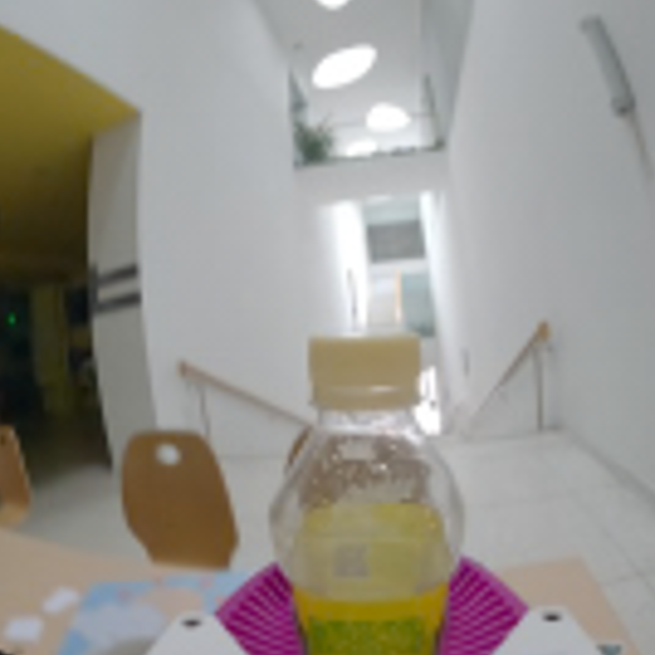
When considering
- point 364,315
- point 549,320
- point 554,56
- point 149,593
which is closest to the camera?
point 149,593

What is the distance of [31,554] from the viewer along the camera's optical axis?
49.5 centimetres

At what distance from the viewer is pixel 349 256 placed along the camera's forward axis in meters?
8.447

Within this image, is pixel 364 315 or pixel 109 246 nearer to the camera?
pixel 109 246

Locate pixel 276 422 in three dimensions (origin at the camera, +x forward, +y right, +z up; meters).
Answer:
(5.520, -0.690, -1.233)

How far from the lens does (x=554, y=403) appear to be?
3.273 meters

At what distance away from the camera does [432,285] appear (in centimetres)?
803.5

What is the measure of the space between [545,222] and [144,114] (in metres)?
3.660

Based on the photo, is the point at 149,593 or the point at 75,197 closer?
the point at 149,593

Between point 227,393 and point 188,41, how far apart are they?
13.726 ft

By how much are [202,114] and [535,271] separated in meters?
4.029

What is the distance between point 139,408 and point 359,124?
6996 millimetres

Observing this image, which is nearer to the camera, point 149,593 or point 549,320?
point 149,593

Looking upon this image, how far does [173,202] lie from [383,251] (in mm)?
5118

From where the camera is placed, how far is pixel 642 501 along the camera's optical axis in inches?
68.56

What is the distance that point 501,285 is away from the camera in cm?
458.4

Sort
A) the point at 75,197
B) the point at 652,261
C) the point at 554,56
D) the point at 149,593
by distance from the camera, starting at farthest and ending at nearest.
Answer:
the point at 75,197 → the point at 554,56 → the point at 652,261 → the point at 149,593

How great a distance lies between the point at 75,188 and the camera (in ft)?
14.451

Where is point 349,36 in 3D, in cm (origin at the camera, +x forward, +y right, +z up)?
(692.3, 24.3, 576.6)

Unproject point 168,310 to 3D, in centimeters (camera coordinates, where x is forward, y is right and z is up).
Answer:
(377.3, -146.9, 19.0)

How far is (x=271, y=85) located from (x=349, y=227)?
10.706 feet

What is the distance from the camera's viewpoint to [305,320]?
7586mm

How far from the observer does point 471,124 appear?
492.0 cm
